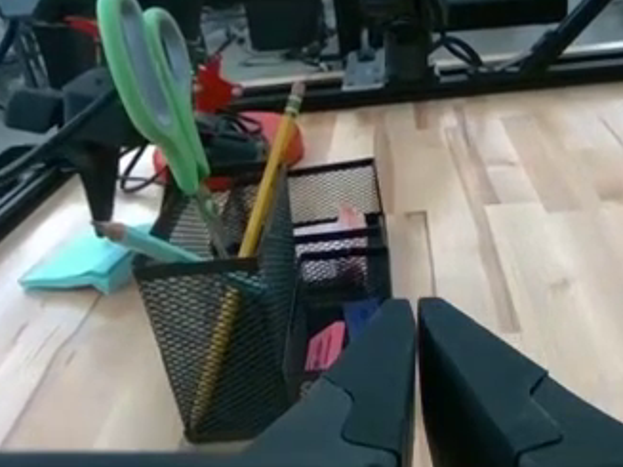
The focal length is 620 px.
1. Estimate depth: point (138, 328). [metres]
0.400 metres
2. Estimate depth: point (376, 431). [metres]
0.062 metres
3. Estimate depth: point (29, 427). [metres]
0.338 metres
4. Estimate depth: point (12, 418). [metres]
0.346 metres
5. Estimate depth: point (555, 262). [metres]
0.389 metres
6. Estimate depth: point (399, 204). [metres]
0.485 metres
